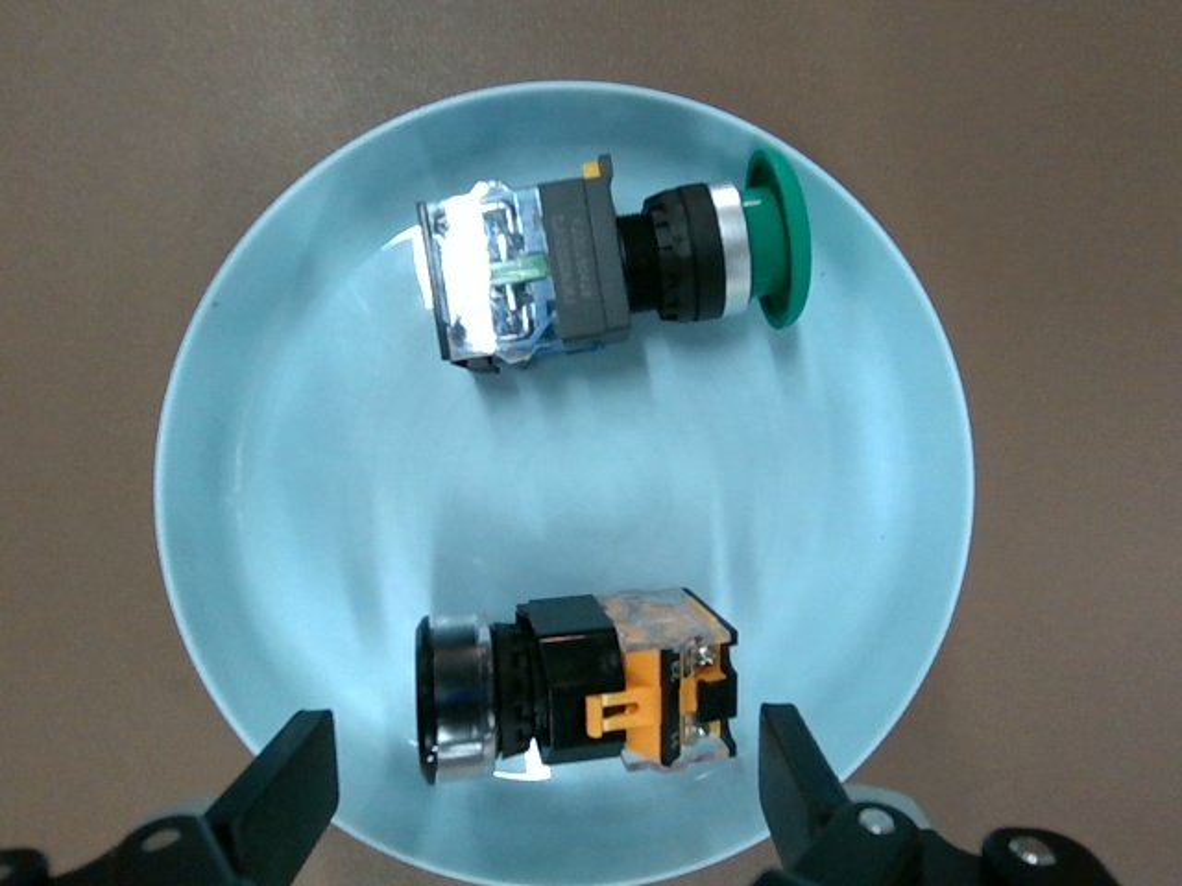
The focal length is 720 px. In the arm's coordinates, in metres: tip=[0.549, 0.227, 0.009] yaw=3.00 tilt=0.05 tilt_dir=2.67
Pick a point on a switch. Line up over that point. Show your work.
Switch: pixel (575, 691)
Spot straight below the gripper: (551, 721)
Gap right in the image ≈ 0.005 m
Gap up in the image ≈ 0.015 m
Image right, in the arm's axes = (cos(yaw), sin(yaw)) = (cos(3.00), sin(3.00)) = (-0.990, 0.141)
Image up, in the arm's axes = (-sin(yaw), cos(yaw)) = (-0.141, -0.990)
Move = gap right × image right + gap up × image up = 0.005 × (-0.990, 0.141) + 0.015 × (-0.141, -0.990) = (-0.007, -0.014) m
New position = tip + move = (0.549, 0.227) + (-0.007, -0.014) = (0.542, 0.213) m
Length of the move = √((-0.007)² + (-0.014)²) = 0.016 m
Lined up before the move (within 0.02 m)? 0.016 < 0.02, so yes
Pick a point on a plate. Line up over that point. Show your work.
Plate: pixel (372, 517)
Spot straight below the gripper: (551, 721)
Gap right in the image ≈ -0.043 m
Gap up in the image ≈ 0.045 m
Image right, in the arm's axes = (cos(yaw), sin(yaw)) = (cos(3.00), sin(3.00)) = (-0.990, 0.141)
Image up, in the arm's axes = (-sin(yaw), cos(yaw)) = (-0.141, -0.990)
Move = gap right × image right + gap up × image up = -0.043 × (-0.990, 0.141) + 0.045 × (-0.141, -0.990) = (0.036, -0.051) m
New position = tip + move = (0.549, 0.227) + (0.036, -0.051) = (0.585, 0.176) m
Length of the move = √(0.036² + (-0.051)²) = 0.062 m
Lined up before the move (within 0.02 m)? 0.062 ≥ 0.02, so no
